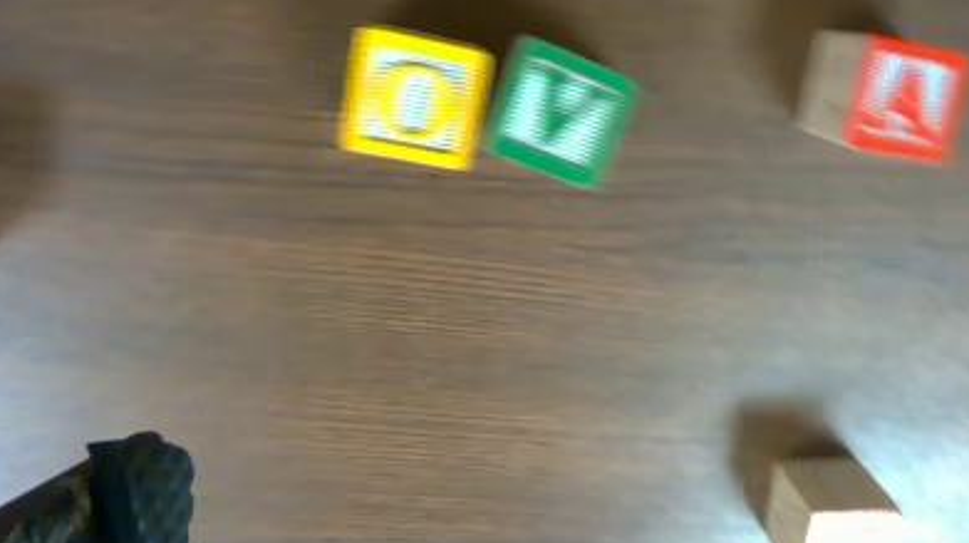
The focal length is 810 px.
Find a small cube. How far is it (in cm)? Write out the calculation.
Location: (836, 521)
Endpoints: (767, 529), (903, 529)
Apparent span = 903 - 767 = 136 px
Real span: about 4.2 cm
Distance = focal length * real span / apparent span = 810 * 4.2 / 136 = 25.0 cm
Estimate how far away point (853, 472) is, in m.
0.265
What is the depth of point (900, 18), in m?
0.242
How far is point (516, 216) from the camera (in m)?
0.237
